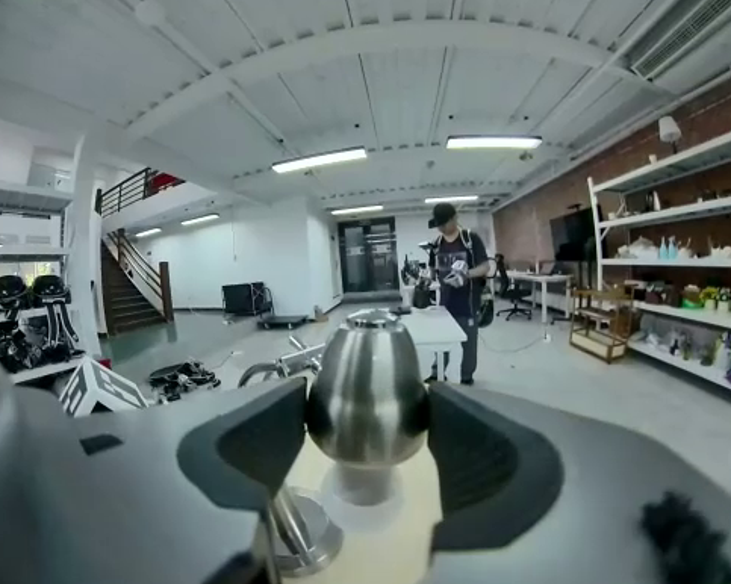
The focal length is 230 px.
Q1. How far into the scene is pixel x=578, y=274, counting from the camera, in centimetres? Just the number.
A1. 274

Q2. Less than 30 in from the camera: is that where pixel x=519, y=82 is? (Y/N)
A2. N

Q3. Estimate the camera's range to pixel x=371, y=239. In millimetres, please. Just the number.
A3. 5038

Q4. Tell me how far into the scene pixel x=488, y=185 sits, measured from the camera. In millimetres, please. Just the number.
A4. 4665

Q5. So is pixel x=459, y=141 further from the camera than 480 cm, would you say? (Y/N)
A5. N

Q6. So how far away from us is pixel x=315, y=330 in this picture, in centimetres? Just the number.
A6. 428

